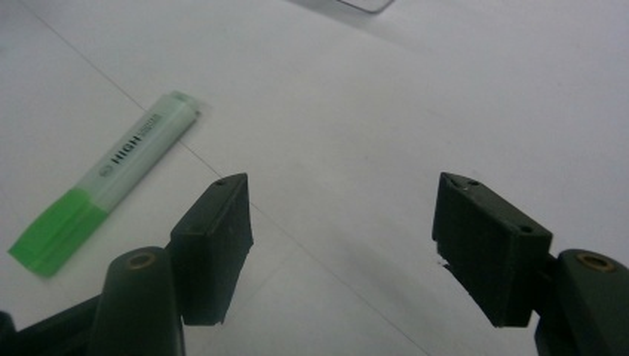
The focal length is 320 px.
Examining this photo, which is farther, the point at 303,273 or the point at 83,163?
the point at 83,163

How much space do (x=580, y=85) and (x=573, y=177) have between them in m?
0.07

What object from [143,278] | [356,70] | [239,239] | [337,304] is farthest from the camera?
[356,70]

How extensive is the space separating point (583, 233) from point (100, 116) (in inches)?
11.22

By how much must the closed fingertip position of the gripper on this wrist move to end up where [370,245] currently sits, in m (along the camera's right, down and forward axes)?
(0.018, 0.026, 0.041)

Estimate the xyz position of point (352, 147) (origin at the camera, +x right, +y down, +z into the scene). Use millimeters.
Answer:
(22, -17, 183)

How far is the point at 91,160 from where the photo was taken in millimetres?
197

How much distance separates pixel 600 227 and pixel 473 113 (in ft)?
0.27

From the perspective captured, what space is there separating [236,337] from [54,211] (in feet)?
0.37

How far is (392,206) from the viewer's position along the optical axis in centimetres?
16.3

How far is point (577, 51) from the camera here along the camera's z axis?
0.20 m

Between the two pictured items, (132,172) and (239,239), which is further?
(132,172)

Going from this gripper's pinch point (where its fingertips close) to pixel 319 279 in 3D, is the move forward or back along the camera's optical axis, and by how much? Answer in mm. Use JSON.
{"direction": "forward", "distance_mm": 36}

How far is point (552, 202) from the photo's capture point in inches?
6.14

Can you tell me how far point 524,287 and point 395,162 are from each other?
0.362 feet

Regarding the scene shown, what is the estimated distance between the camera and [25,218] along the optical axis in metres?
0.18

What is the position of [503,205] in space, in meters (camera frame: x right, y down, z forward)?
(0.046, 0.007, 0.079)

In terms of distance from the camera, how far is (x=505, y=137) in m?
0.18

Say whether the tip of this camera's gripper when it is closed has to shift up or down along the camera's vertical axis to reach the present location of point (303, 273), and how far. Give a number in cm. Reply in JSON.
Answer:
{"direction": "down", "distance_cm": 3.8}

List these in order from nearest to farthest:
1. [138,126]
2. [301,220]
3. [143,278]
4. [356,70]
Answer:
[143,278] < [301,220] < [138,126] < [356,70]

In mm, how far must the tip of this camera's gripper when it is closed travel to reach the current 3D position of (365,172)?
65

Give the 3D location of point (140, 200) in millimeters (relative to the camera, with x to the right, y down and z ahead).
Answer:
(-97, 13, 179)

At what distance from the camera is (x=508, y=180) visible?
0.538 ft

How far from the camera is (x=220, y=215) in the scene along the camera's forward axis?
0.249ft

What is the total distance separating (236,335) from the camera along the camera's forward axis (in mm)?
139

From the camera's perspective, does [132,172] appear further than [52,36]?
No

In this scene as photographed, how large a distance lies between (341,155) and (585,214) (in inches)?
4.75
